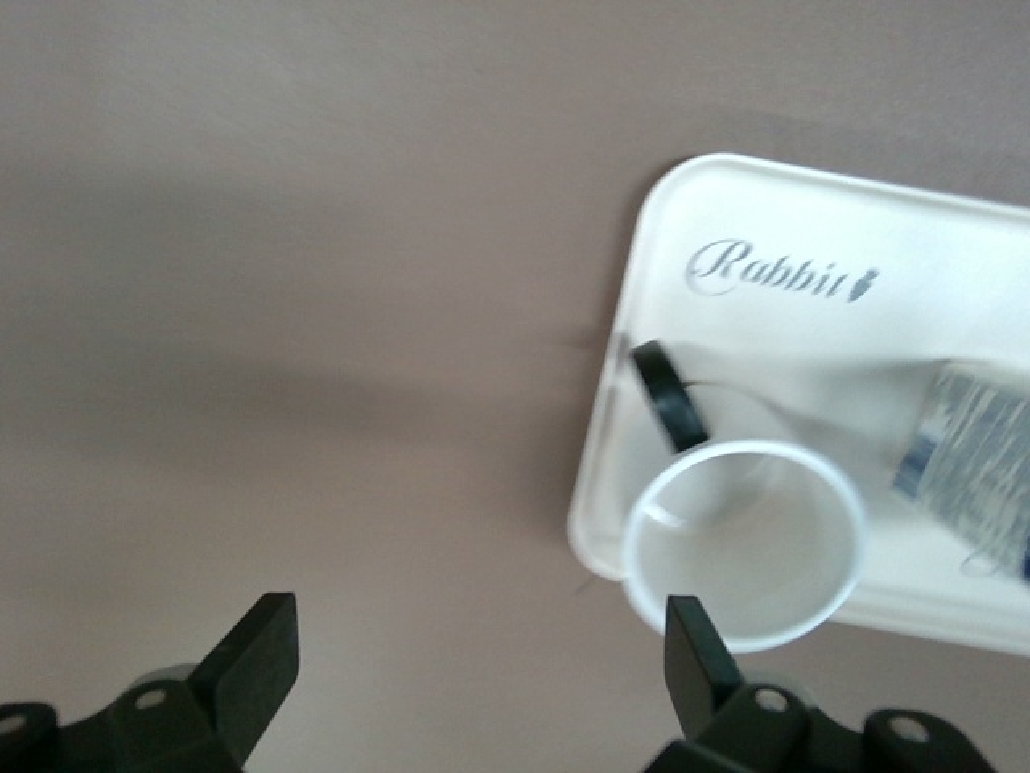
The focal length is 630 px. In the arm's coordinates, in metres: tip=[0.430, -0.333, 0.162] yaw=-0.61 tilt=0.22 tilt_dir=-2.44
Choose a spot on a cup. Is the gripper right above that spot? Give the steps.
Cup: pixel (749, 524)
Where the gripper would land: (517, 417)
Offset right in the picture ≈ 0.118 m
Offset up in the picture ≈ -0.052 m
Picture right, in the arm's axes = (cos(yaw), sin(yaw)) = (cos(-0.61), sin(-0.61)) = (0.820, -0.573)
Picture up, in the arm's axes = (-sin(yaw), cos(yaw)) = (0.573, 0.820)
Move = offset right * picture right + offset up * picture up = 0.118 * (0.820, -0.573) + (-0.052) * (0.573, 0.820) = (0.067, -0.110) m
Target = tip + move = (0.430, -0.333) + (0.067, -0.110) = (0.497, -0.443) m
Distance to move = sqrt(0.067^2 + (-0.110)^2) = 0.129 m
Lined up (within 0.02 m)? 0.129 >= 0.02, so no
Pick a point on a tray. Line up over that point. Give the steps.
Tray: pixel (821, 290)
Where the gripper would land: (517, 417)
Offset right in the picture ≈ 0.145 m
Offset up in the picture ≈ 0.065 m
Picture right, in the arm's axes = (cos(yaw), sin(yaw)) = (cos(-0.61), sin(-0.61)) = (0.820, -0.573)
Picture up, in the arm's axes = (-sin(yaw), cos(yaw)) = (0.573, 0.820)
Move = offset right * picture right + offset up * picture up = 0.145 * (0.820, -0.573) + 0.065 * (0.573, 0.820) = (0.156, -0.030) m
Target = tip + move = (0.430, -0.333) + (0.156, -0.030) = (0.586, -0.363) m
Distance to move = sqrt(0.156^2 + (-0.030)^2) = 0.159 m
Lined up already (within 0.02 m)? 0.159 >= 0.02, so no
